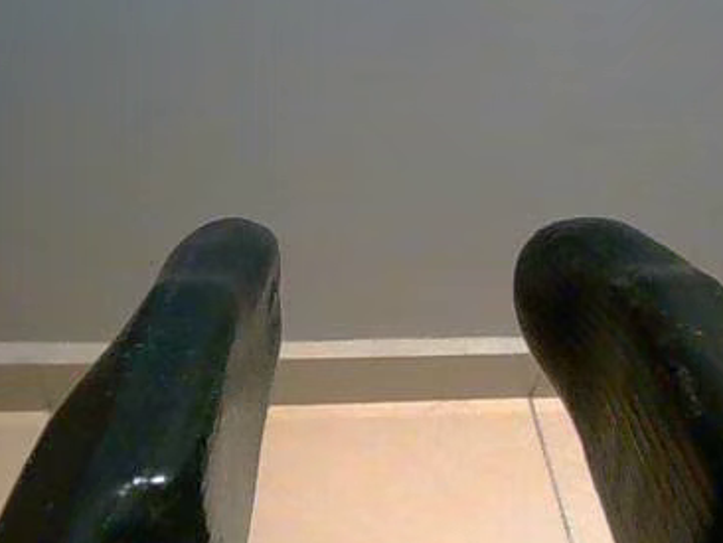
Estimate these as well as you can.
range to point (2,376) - 84.2 cm
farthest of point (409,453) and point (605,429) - Point (409,453)
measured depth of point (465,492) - 85.3 cm
